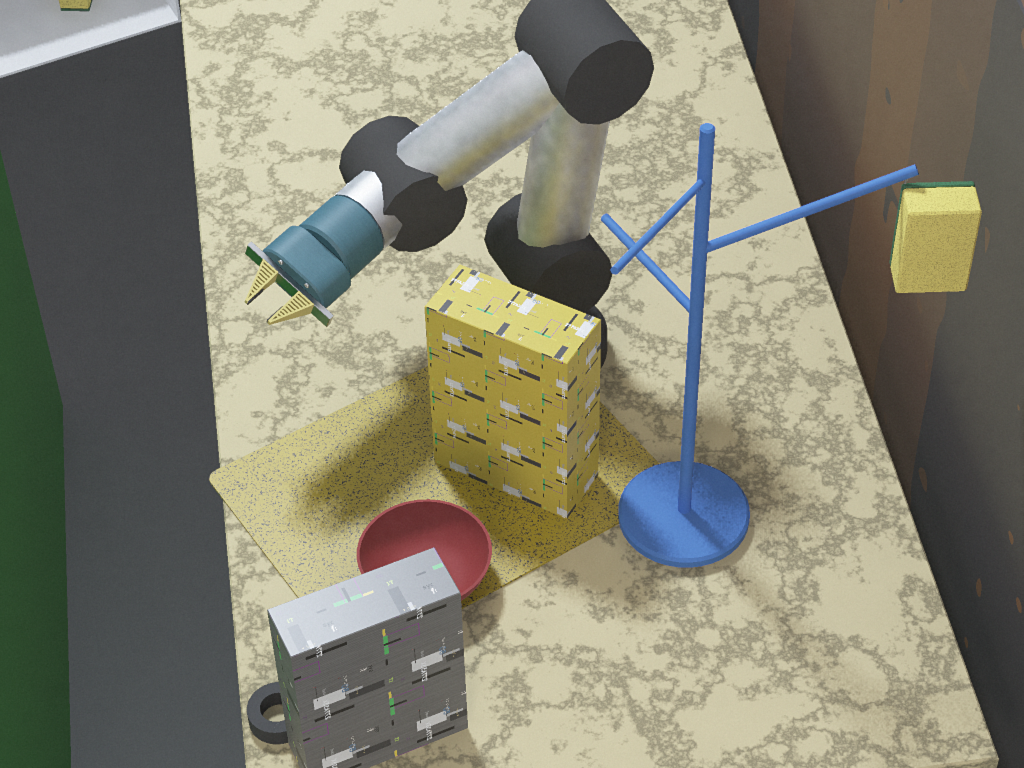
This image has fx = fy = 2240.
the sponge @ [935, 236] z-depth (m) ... 1.9
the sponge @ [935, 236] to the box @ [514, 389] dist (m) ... 0.4
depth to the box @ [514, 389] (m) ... 2.1
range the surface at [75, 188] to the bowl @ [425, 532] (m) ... 1.9
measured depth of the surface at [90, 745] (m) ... 3.1
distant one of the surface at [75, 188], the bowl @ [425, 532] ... surface at [75, 188]
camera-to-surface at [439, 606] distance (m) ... 1.9
